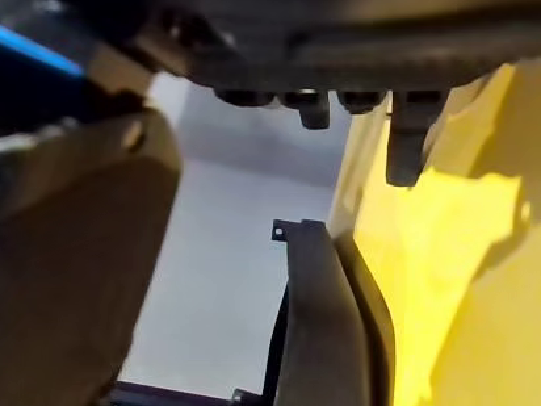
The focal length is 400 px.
Distance, point [472, 326] to point [486, 8]?
a. 3 in
b. 12 in
c. 2 in
d. 6 in
a

whats closer to the camera point [191, 47] or point [397, 252]
a. point [191, 47]
b. point [397, 252]
a

What's the depth to point [380, 254]?
a. 15 in
b. 3 in
c. 7 in
d. 33 in
c

Which is nearest the camera out of point [472, 326] and point [149, 120]?
a. point [472, 326]
b. point [149, 120]
b

Is point [486, 8] further back in the scene than point [525, 323]?
a. No
b. Yes
a

distance point [525, 323] and point [380, 254]
a. 3 in
b. 4 in
b

